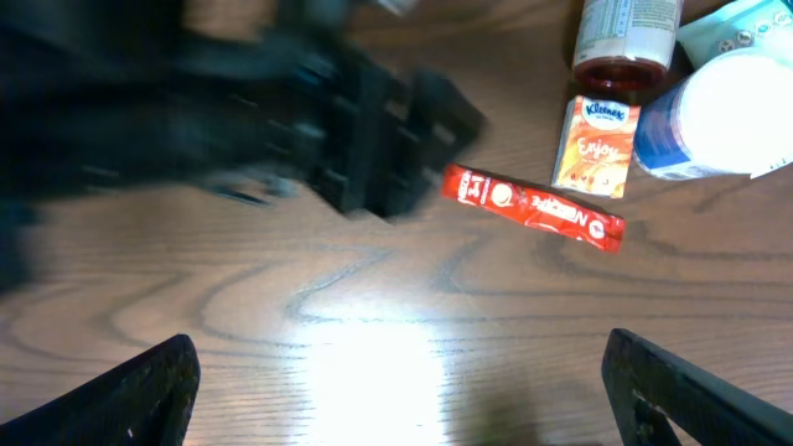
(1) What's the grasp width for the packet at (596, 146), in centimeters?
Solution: approximately 5.3 cm
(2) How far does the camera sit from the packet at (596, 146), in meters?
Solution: approximately 0.311 m
